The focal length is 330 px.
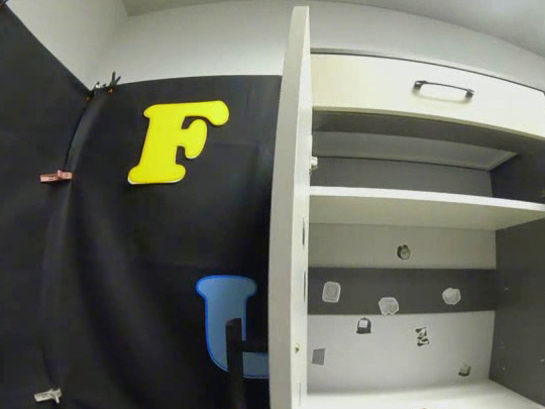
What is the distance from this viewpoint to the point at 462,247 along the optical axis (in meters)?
0.515

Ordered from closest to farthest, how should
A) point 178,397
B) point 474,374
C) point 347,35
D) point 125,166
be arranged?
point 474,374
point 178,397
point 125,166
point 347,35

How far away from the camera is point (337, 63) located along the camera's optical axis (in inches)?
16.42

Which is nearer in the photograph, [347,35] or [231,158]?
[231,158]

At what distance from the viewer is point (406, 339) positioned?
0.477 metres

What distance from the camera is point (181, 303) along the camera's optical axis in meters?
0.633

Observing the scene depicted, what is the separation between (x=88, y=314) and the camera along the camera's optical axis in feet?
2.076

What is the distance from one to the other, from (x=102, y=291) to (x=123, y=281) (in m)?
0.066

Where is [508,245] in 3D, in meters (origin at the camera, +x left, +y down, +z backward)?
(-0.412, 0.064, -0.455)

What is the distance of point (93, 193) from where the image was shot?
27.88 inches

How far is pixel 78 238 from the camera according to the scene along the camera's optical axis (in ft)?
2.240

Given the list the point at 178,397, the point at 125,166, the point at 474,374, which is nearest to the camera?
the point at 474,374

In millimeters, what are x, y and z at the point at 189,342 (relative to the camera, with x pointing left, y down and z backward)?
(187, 319, -609)

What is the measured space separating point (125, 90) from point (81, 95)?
0.147m

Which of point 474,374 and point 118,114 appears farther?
point 118,114

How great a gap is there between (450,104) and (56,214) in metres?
0.862

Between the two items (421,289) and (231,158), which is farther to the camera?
(231,158)

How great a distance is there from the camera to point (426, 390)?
423 mm

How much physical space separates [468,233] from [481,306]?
0.160 m

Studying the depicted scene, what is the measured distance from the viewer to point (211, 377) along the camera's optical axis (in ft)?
1.920

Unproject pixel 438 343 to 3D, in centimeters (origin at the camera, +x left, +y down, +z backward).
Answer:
(-29.4, 27.5, -46.7)

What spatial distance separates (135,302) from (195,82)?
621 mm

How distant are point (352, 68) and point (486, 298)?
0.509 m
